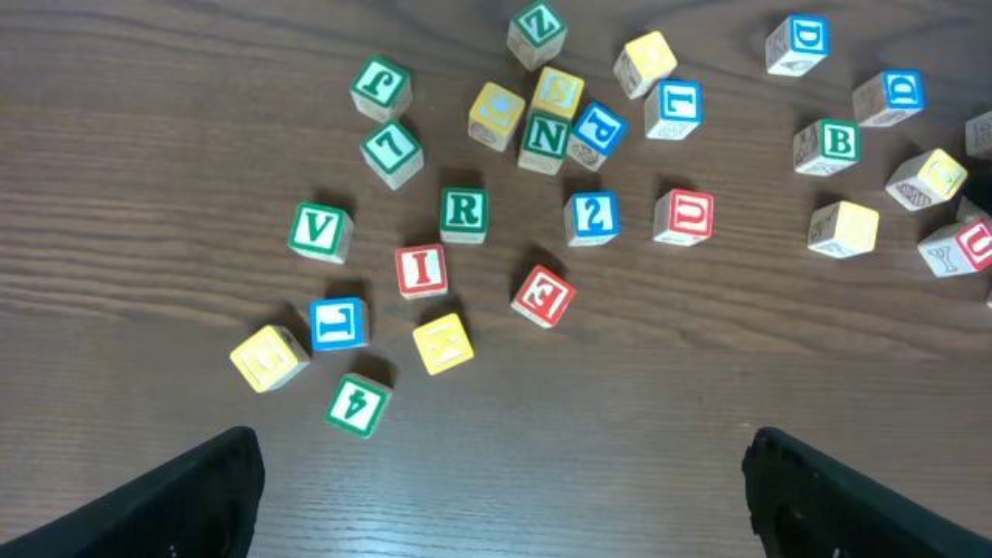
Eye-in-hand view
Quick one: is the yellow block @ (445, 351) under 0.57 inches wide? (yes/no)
No
